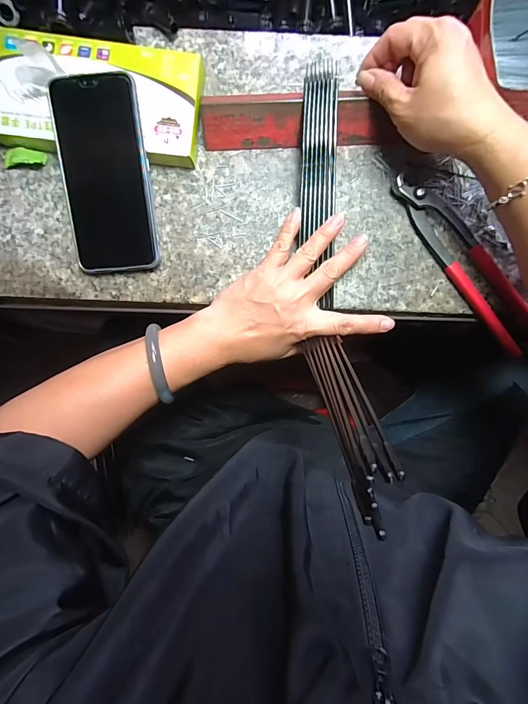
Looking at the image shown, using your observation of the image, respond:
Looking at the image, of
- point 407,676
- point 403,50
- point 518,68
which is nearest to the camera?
point 407,676

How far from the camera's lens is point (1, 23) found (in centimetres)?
29.4

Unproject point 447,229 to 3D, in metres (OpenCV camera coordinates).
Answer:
(0.174, -0.116, 0.323)

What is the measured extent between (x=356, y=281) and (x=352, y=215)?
0.208ft

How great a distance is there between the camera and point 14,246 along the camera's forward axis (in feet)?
1.054

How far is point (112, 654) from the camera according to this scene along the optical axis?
0.518 ft

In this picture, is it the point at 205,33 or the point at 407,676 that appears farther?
the point at 205,33

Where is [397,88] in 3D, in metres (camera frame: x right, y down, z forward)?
(0.106, -0.208, 0.268)

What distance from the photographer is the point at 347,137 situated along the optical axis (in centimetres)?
31.8

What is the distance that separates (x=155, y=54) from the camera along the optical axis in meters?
0.297

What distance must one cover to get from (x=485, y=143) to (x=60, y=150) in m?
0.338

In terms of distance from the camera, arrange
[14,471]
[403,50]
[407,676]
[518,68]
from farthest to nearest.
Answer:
[518,68] > [403,50] > [14,471] > [407,676]

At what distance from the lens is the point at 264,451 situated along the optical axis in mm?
330

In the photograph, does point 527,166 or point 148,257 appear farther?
point 148,257

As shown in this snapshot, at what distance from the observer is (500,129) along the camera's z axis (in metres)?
0.236

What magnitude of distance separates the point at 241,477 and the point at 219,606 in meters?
0.100

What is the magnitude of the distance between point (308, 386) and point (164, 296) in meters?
0.826

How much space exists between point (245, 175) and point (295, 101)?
73 mm

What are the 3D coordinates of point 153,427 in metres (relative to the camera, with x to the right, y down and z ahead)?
(-0.144, 0.098, 0.443)

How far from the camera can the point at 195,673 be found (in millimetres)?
166

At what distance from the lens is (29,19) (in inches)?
11.82

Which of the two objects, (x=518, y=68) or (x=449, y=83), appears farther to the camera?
(x=518, y=68)

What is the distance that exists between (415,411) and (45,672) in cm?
49.8
